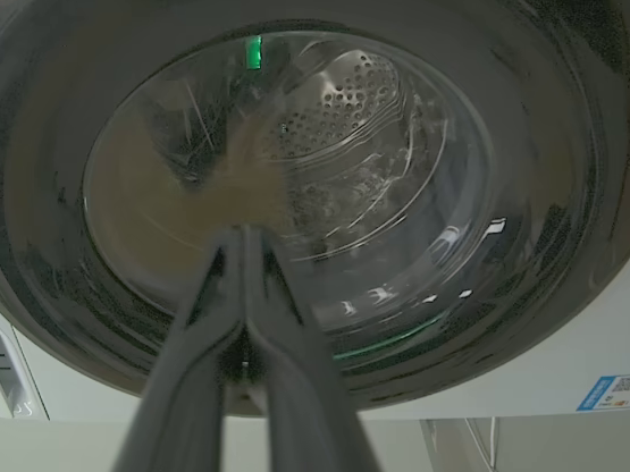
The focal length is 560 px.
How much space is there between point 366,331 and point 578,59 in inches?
11.68

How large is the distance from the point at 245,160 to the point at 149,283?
0.140 meters

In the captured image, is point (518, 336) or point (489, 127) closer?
point (489, 127)

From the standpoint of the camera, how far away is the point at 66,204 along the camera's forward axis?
38.4 centimetres

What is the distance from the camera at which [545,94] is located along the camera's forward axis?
0.361 m

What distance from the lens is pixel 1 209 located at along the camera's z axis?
363 millimetres

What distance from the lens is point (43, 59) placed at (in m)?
0.287

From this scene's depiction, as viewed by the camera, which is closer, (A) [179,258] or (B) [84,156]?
(B) [84,156]

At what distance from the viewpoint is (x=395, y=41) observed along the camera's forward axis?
0.337 metres

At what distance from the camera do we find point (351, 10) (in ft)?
1.024

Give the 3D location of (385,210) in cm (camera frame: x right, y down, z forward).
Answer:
(6.1, -2.4, 51.0)

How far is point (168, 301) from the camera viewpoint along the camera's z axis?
0.497m

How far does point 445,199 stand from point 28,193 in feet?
1.059

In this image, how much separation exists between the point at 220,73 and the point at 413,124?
0.161 metres

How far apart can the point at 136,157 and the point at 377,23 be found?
19.8 cm

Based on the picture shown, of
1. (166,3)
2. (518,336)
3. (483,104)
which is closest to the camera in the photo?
(166,3)

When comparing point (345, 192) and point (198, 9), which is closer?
point (198, 9)

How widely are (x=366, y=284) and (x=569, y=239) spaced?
0.572ft

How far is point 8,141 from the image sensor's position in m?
0.325

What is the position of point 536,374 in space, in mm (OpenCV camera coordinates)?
(231, 146, 634)

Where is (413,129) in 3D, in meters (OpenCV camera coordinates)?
(0.077, -0.085, 0.455)

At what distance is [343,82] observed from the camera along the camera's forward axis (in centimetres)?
41.8

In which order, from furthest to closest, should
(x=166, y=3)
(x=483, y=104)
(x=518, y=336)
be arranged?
(x=518, y=336) → (x=483, y=104) → (x=166, y=3)
